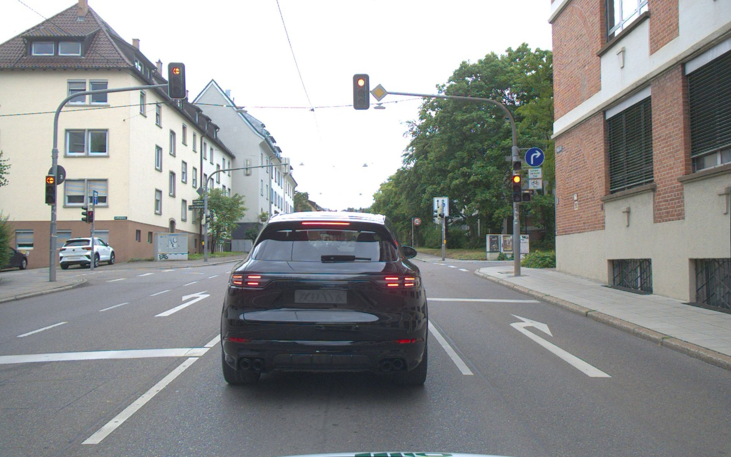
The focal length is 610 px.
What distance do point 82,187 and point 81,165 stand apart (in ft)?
4.26

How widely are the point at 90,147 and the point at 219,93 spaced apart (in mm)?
32996

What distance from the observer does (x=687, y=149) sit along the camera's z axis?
40.1 feet

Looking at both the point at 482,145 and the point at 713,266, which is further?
the point at 482,145

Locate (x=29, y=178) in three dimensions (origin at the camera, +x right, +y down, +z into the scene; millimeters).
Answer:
(-20441, -2614, 36757)

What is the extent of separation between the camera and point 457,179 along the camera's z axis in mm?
42291

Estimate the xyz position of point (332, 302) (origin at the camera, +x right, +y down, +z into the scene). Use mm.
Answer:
(-337, 639, 5317)

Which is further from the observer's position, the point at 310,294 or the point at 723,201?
the point at 723,201

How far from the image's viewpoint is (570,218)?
1888 cm

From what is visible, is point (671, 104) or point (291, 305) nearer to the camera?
point (291, 305)

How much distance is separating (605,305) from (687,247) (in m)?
2.06

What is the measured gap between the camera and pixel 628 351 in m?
8.05

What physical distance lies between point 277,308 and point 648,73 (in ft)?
38.2

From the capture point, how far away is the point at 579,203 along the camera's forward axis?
18.1 metres

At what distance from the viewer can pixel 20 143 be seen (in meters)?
36.8

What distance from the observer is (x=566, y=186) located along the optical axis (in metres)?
19.1

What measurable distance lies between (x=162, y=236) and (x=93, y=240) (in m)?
7.55

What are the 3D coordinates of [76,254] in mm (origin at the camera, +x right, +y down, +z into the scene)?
(-15306, 1496, 31912)

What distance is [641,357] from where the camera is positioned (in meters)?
7.73

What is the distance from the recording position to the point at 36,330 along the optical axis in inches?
395

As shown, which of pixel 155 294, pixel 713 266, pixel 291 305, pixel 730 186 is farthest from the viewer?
pixel 155 294

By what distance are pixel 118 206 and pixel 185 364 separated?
107 feet

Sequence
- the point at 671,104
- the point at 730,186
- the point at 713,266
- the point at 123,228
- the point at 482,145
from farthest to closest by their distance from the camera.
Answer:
the point at 482,145, the point at 123,228, the point at 671,104, the point at 713,266, the point at 730,186
